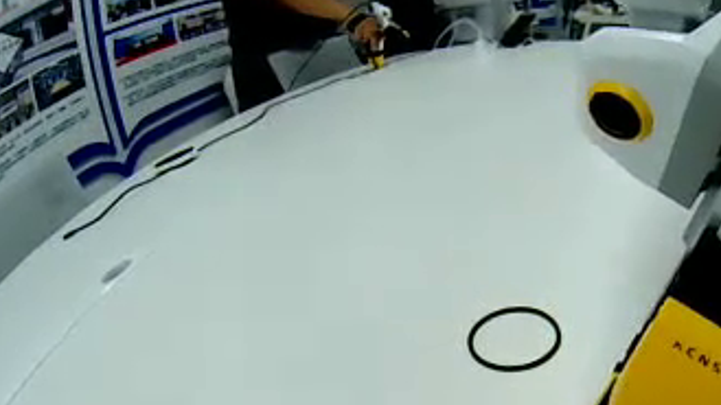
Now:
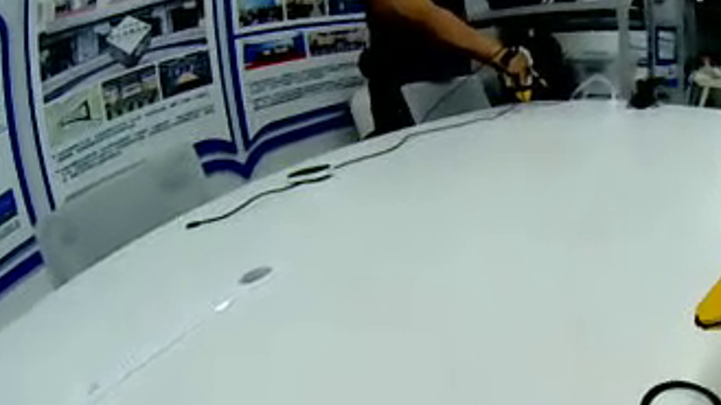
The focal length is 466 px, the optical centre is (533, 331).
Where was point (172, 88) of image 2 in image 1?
[46, 99]
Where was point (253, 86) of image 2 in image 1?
[126, 81]
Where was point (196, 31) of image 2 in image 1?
[66, 36]
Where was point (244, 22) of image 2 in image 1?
[112, 18]
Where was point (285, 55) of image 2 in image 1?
[156, 44]
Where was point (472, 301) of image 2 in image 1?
[304, 256]
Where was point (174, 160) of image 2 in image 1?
[54, 174]
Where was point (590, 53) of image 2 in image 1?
[462, 1]
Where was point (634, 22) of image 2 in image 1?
out of view
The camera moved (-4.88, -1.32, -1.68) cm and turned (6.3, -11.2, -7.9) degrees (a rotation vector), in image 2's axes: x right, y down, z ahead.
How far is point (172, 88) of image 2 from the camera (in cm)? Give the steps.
Match in image 1: (46, 99)
Lens distortion: too large to triangulate
Estimated depth ≈ 134.2 cm
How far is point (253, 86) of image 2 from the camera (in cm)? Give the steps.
Match in image 1: (126, 81)
Lens distortion: too large to triangulate
Estimated depth ≈ 172.0 cm
